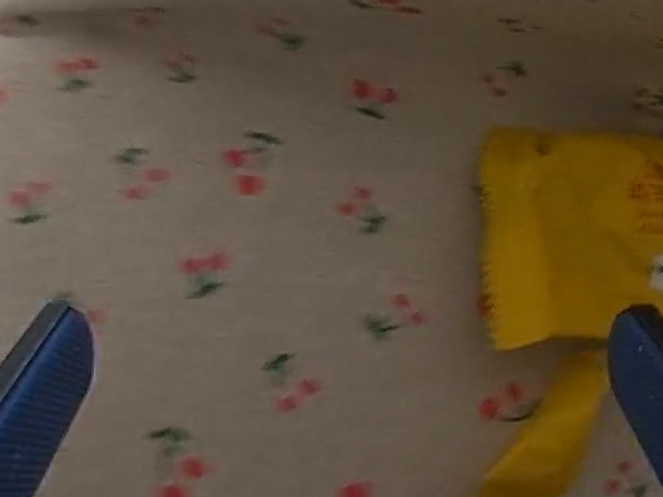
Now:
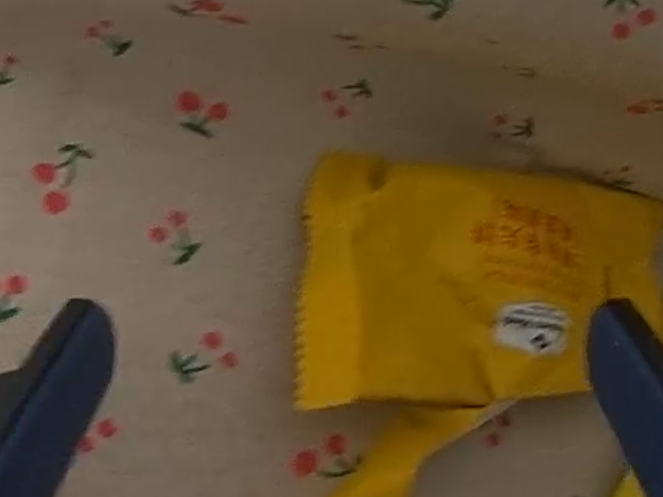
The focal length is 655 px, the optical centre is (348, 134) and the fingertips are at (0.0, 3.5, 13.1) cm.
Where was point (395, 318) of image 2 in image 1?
[571, 268]
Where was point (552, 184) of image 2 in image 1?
out of view
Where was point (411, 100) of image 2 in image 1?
[560, 78]
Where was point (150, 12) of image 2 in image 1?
[327, 8]
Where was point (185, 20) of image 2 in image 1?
[360, 14]
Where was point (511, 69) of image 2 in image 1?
[653, 42]
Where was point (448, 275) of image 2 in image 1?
[609, 230]
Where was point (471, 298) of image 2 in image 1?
[630, 250]
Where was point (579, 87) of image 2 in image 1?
out of view
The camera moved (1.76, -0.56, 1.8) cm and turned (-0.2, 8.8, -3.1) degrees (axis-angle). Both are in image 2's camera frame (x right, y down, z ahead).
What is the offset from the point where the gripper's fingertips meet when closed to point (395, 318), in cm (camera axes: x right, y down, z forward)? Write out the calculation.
In image 1: (571, 268)
Lens distortion: too large to triangulate
Estimated depth ≈ 13.4 cm
Right of the camera = (x - centre x) * depth / focal length = (395 - 348) * 13.4 / 655 = 1.0 cm
Down from the camera = (y - centre y) * depth / focal length = (318 - 134) * 13.4 / 655 = 3.8 cm
Offset = (right, down, depth) - fingertips = (1.0, 3.8, 13.4) - (0.0, 3.5, 13.1) = (1.0, 0.3, 0.3) cm
If I closed now, would that point be between the fingertips? yes
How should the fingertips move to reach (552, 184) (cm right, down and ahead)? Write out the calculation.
In image 1: out of view, so can't triangulate
Estimated depth ≈ 17.3 cm
Right of the camera ≈ 5.6 cm
Down from the camera ≈ 1.4 cm
Offset = (right, down, depth) - fingertips = (5.6, 1.4, 17.3) - (0.0, 3.5, 13.1) = (5.6, -2.1, 4.2) cm
If I closed now, would that point be between the fingertips? no
